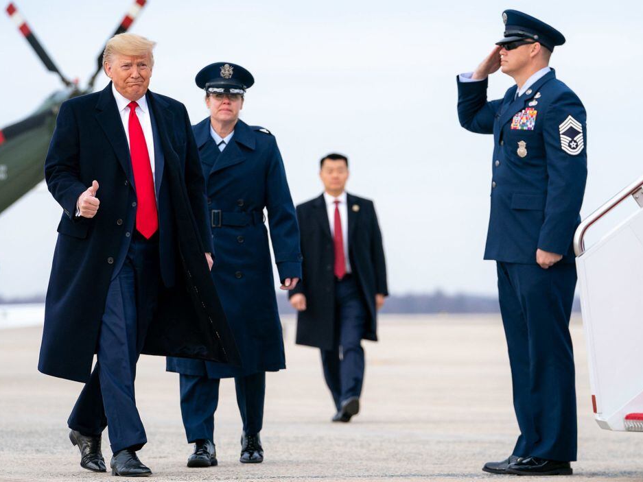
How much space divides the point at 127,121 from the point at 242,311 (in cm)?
251

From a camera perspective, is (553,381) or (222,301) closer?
(553,381)

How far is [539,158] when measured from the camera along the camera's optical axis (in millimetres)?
12185

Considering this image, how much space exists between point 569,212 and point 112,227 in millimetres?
2067

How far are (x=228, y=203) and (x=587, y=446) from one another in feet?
11.9

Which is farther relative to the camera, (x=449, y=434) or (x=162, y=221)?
(x=449, y=434)

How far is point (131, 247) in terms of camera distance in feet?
39.1

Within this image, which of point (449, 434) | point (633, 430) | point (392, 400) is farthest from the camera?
point (392, 400)

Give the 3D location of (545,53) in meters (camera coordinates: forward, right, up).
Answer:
(12.54, 1.08, 0.90)

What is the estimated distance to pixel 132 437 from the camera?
37.7 feet

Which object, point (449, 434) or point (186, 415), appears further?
point (449, 434)

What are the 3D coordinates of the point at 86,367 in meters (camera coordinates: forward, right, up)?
(11.76, -1.06, -0.57)

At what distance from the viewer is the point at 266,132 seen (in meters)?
14.9

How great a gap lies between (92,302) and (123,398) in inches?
18.4

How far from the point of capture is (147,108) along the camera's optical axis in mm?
12277

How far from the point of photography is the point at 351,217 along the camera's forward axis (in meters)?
22.3

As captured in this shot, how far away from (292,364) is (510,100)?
34.3m

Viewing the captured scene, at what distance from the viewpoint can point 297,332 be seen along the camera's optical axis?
71.8 ft

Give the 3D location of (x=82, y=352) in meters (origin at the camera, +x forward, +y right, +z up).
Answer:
(11.72, -1.07, -0.50)

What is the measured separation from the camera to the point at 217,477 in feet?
38.5

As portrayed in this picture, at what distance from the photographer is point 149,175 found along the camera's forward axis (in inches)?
474

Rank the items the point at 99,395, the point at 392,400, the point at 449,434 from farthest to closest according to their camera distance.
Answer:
the point at 392,400 > the point at 449,434 > the point at 99,395

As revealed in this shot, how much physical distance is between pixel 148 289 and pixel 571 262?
198cm
